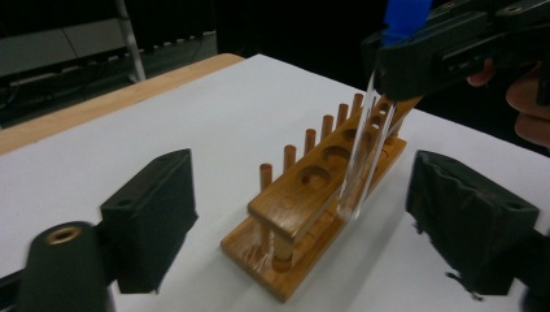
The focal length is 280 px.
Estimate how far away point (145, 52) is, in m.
2.14
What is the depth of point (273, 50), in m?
1.28
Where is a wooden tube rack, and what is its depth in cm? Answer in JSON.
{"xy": [306, 200], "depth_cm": 17.0}
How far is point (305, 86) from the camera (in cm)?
47.3
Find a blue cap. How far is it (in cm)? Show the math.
Location: (409, 21)
Opposite edges: (385, 22), (424, 22)
Size in the image = 424 - 385 = 39 px
Physical size ≈ 1.5 cm
Distance from the camera = focal length × physical size / size in the image = 280 × 1.5 / 39 = 10.8 cm
